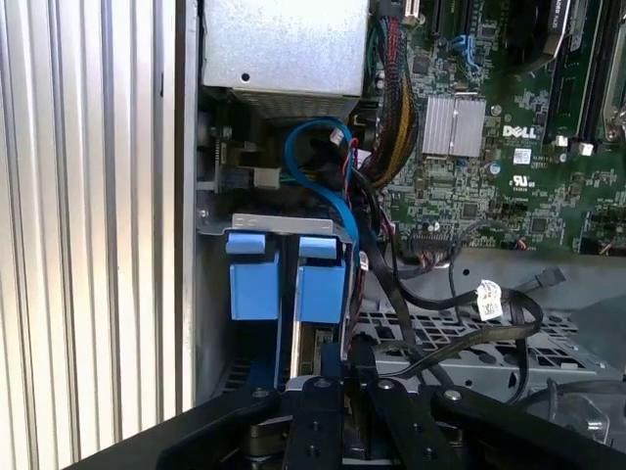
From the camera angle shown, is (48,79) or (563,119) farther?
(48,79)

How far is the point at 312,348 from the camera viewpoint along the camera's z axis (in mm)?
185

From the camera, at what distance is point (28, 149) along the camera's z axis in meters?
0.311

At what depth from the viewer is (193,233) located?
0.158m

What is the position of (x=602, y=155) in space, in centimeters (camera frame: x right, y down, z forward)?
(22.4, -6.6, 29.7)

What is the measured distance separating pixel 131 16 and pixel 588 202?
1.267 ft

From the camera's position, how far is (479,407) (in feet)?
0.323

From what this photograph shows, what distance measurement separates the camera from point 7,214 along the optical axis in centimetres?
32.1

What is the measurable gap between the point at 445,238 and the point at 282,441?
23.9cm

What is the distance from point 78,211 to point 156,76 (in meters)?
0.129

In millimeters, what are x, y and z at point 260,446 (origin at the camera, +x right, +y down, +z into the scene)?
(-14, 55, 102)

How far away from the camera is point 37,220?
12.68 inches

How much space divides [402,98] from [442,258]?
0.156 m

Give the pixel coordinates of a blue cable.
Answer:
[290, 151]

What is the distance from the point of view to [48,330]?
34.0 centimetres

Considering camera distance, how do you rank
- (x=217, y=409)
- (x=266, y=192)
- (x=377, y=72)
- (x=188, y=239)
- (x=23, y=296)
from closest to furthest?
(x=217, y=409), (x=188, y=239), (x=266, y=192), (x=377, y=72), (x=23, y=296)

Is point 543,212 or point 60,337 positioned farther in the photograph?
point 60,337

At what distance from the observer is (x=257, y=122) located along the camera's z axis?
0.215 metres
